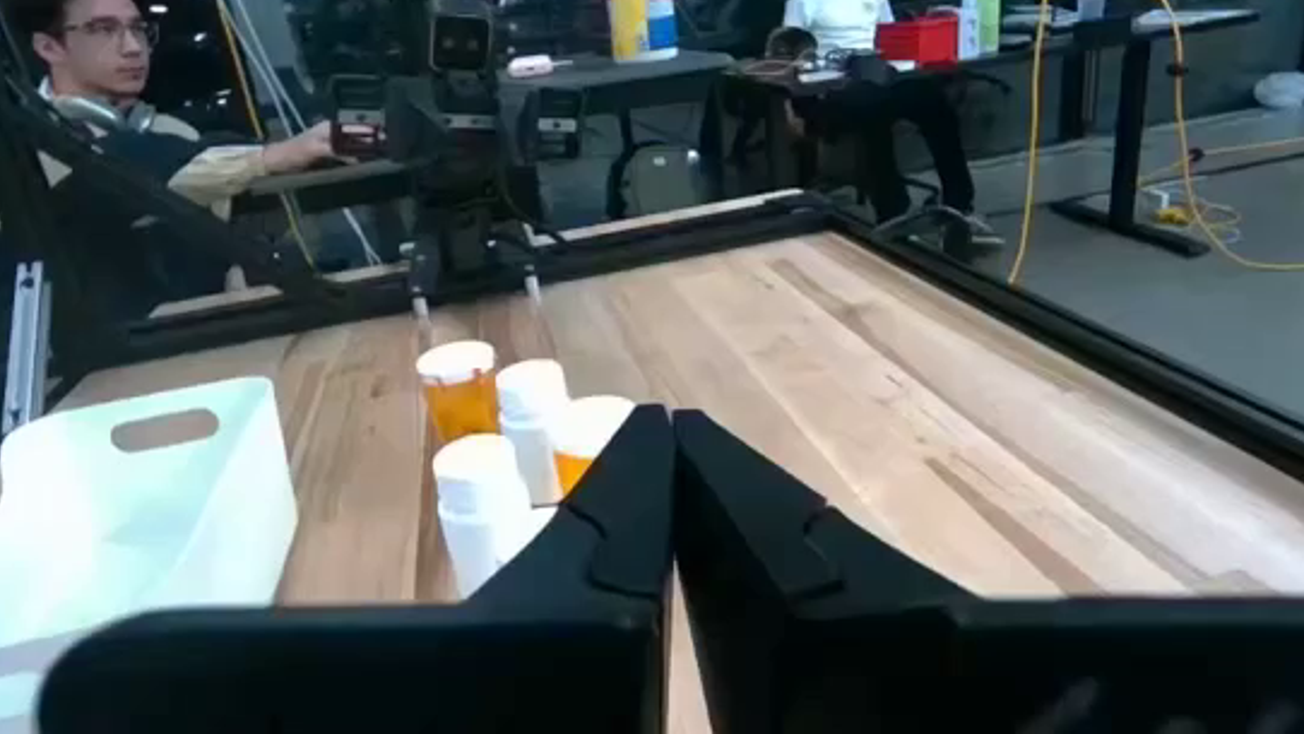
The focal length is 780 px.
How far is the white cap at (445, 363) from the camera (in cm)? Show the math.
Actual span ≈ 4.6 cm
Opposite edges: (417, 363), (494, 363)
Span in the image = 494 - 417 = 77 px
Distance = focal length * actual span / span in the image = 780 * 4.6 / 77 = 46.6 cm
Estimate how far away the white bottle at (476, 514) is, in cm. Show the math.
Actual span ≈ 4.0 cm
Opposite edges: (440, 524), (528, 500)
Span in the image = sqrt((528 - 440)^2 + (524 - 500)^2) = 91 px
Distance = focal length * actual span / span in the image = 780 * 4.0 / 91 = 34.3 cm
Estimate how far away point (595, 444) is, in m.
0.354
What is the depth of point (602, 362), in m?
0.585
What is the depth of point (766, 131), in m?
2.837
